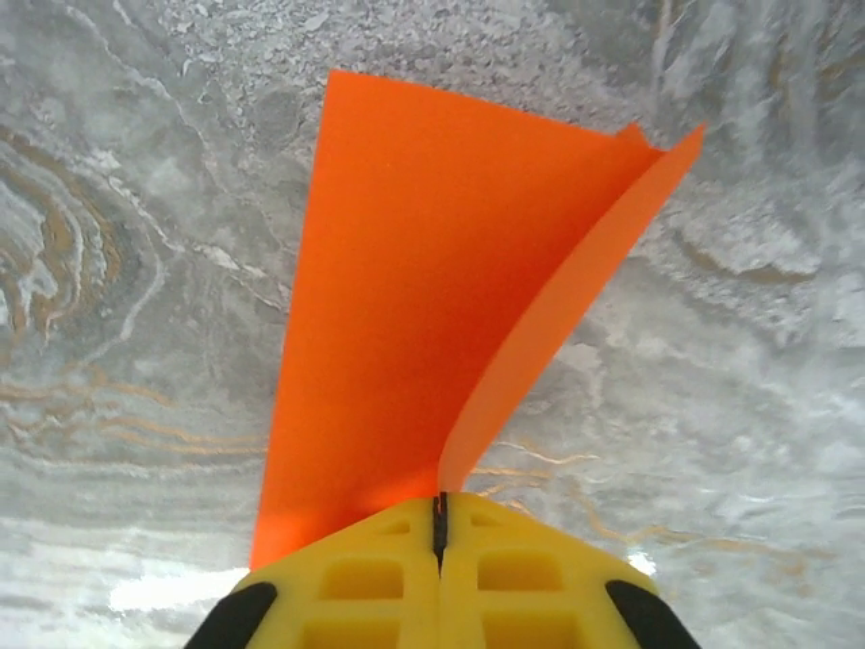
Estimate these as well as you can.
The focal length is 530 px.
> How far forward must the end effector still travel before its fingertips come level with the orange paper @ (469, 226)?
0.054 metres
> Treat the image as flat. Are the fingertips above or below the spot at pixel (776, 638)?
above
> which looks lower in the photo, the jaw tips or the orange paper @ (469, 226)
the jaw tips
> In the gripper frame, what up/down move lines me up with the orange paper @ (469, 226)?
up: 0.039 metres
